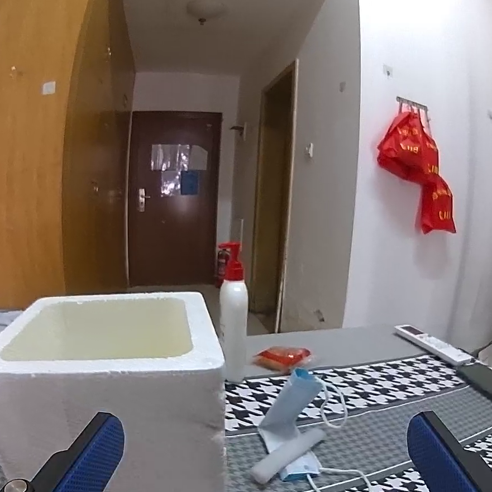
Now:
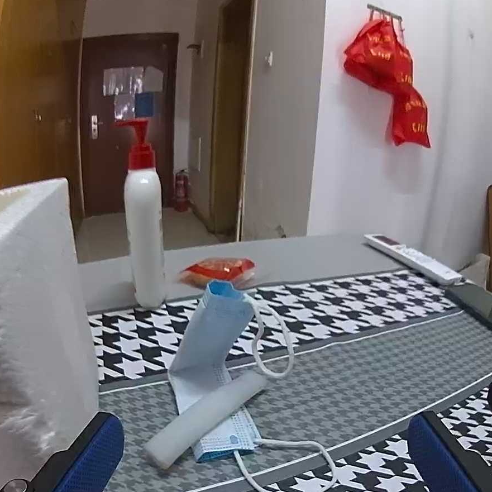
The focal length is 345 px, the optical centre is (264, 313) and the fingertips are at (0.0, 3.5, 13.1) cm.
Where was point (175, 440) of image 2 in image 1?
[268, 468]
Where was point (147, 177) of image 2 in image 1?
[239, 286]
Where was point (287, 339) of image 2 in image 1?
[336, 408]
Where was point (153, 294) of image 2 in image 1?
[238, 373]
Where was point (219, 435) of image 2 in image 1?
[296, 465]
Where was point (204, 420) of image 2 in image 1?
[286, 456]
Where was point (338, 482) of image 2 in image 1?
out of view
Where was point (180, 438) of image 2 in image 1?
[271, 466]
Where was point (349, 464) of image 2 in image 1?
[379, 484]
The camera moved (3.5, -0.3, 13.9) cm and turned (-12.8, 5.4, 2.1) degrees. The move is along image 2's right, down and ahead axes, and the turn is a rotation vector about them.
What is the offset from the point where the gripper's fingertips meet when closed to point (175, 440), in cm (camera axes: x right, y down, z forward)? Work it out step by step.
Same point in image 1: (268, 468)
Lens distortion: too large to triangulate
Depth by eye ≈ 19.9 cm
Right of the camera ≈ -5.6 cm
Down from the camera ≈ 7.9 cm
From the fingertips = (right, down, depth) − fingertips = (-5.6, 7.9, 19.9) − (0.0, 3.5, 13.1) = (-5.6, 4.4, 6.8) cm
Is that point where the fingertips would close? no
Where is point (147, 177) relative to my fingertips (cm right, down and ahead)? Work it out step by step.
Same point in image 1: (239, 286)
Lens distortion: too large to triangulate
Depth by eye ≈ 30.6 cm
Right of the camera ≈ -11.6 cm
Down from the camera ≈ -13.4 cm
From the fingertips = (right, down, depth) − fingertips = (-11.6, -13.4, 30.6) − (0.0, 3.5, 13.1) = (-11.6, -16.9, 17.5) cm
Is that point where the fingertips would close? no
